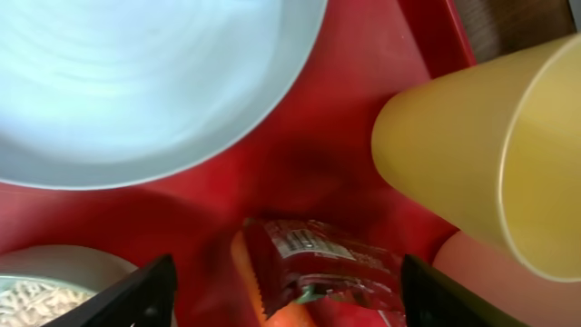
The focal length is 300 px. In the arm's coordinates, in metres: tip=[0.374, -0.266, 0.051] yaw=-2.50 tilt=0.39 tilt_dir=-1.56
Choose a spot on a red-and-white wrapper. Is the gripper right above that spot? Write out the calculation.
Red-and-white wrapper: pixel (318, 259)
Where the gripper would land: (286, 266)
Offset right in the picture: about 0.012 m
Offset up in the picture: about -0.001 m
Picture right, in the arm's axes = (cos(yaw), sin(yaw)) = (cos(-2.50), sin(-2.50)) = (-0.801, -0.598)
Picture up, in the arm's axes = (-sin(yaw), cos(yaw)) = (0.598, -0.801)
Move = offset right * picture right + offset up * picture up = 0.012 * (-0.801, -0.598) + (-0.001) * (0.598, -0.801) = (-0.010, -0.006) m
Goal = tip + move = (0.374, -0.266) + (-0.010, -0.006) = (0.364, -0.272) m
Distance to move = sqrt((-0.010)^2 + (-0.006)^2) = 0.012 m
Lined up (within 0.02 m)? 0.012 < 0.02, so yes
